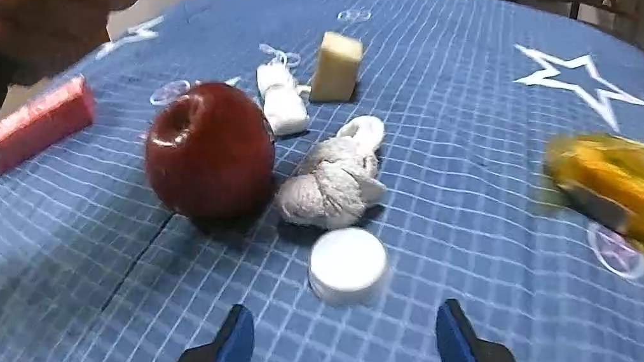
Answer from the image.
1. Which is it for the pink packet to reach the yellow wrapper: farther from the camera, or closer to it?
closer
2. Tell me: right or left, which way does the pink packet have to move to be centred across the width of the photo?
right
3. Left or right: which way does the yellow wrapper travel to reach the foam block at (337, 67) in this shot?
left
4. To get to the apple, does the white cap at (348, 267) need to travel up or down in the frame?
up
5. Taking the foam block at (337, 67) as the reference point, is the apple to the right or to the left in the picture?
left
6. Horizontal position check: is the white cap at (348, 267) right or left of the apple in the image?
right
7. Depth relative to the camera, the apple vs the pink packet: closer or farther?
closer
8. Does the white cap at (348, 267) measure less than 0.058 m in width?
yes
